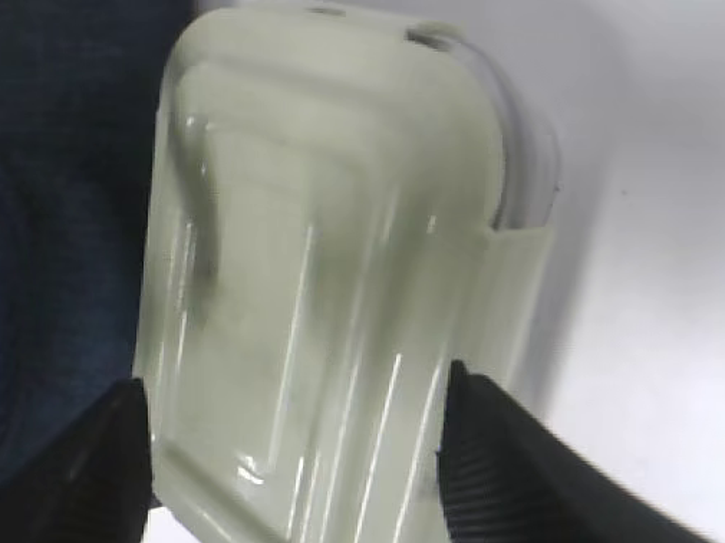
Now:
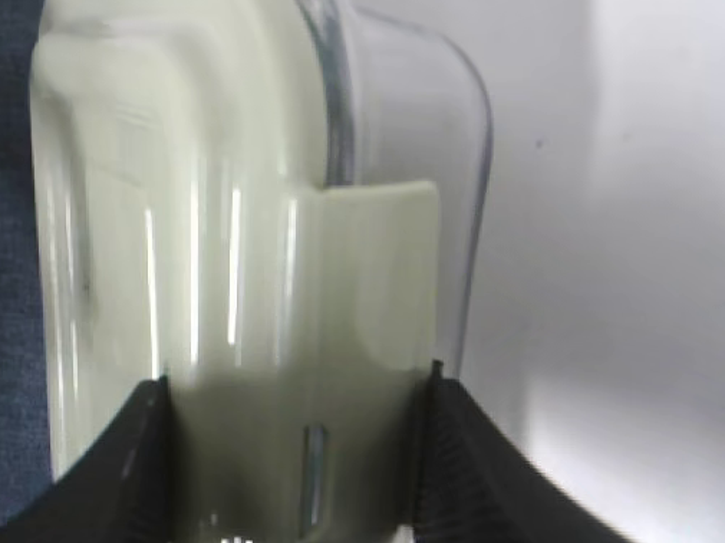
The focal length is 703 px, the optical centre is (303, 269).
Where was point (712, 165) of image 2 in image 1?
[674, 253]
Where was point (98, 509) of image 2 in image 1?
on the gripper
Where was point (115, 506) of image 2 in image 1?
on the gripper
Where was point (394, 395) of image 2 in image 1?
moved
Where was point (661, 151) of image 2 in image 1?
[643, 237]
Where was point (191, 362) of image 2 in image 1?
[361, 345]
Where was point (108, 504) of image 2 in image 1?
on the gripper
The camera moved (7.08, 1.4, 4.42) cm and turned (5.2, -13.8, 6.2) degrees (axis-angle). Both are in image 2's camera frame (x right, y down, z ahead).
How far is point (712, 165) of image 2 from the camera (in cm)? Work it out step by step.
Same point in image 1: (674, 253)
Lens distortion: small
Without the rotation = (674, 253) rotated by (-5.2, 13.8, -6.2) degrees = (926, 262)
Shift in x = 926 - 712 = 214 px
Pixels from centre = 926 - 303 = 623 px
Depth = (focal length * move right - pixels from centre * move ahead) / shift = (703 * 7.08 - 623 * 4.42) / 214 = (4977.24 - 2753.66) / 214 = 2223.58 / 214 = 10.4 cm
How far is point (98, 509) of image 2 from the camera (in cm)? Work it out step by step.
Same point in image 1: it moves with the camera, so can't triangulate
Depth by eye: about 7.7 cm
